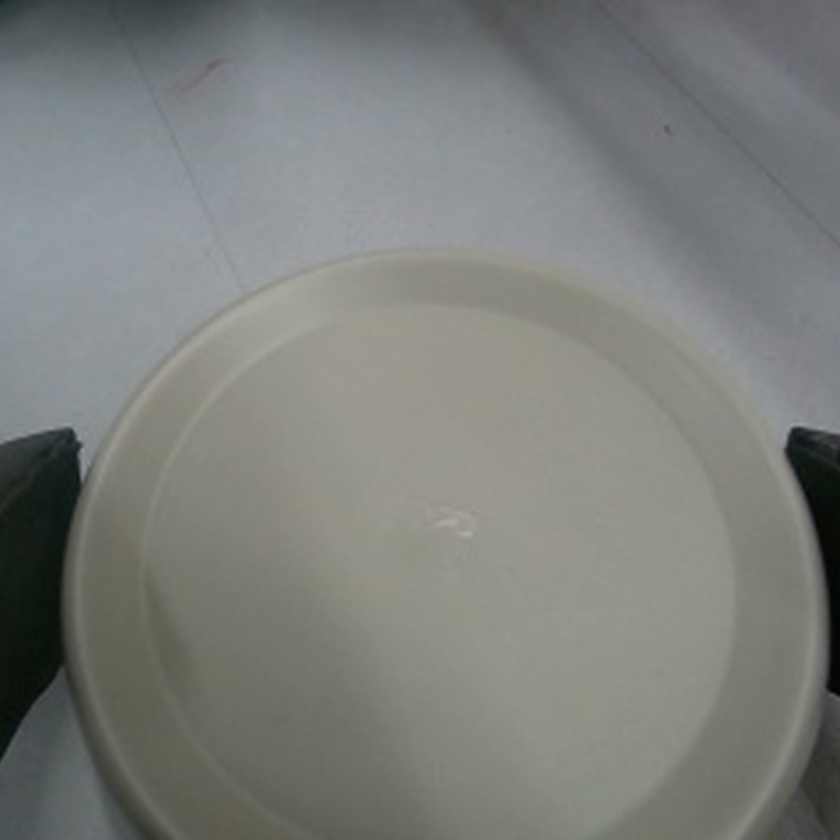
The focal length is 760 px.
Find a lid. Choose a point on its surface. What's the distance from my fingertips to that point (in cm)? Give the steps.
Where the fingertips would meet: pixel (415, 463), depth ≈ 11.2 cm
Lid: pixel (446, 603), depth ≈ 8.1 cm
Forward = object depth - fingertip depth = 8.1 - 11.2 = -3.1 cm
Right of the fingertips ≈ 0.1 cm
Down from the fingertips ≈ 1.3 cm
Total distance = sqrt(forward^2 + right^2 + down^2) = sqrt((-3.1)^2 + 0.1^2 + 1.3^2) = 3.4 cm
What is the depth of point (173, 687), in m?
0.08
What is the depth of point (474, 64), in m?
0.15
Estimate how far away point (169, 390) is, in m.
0.08
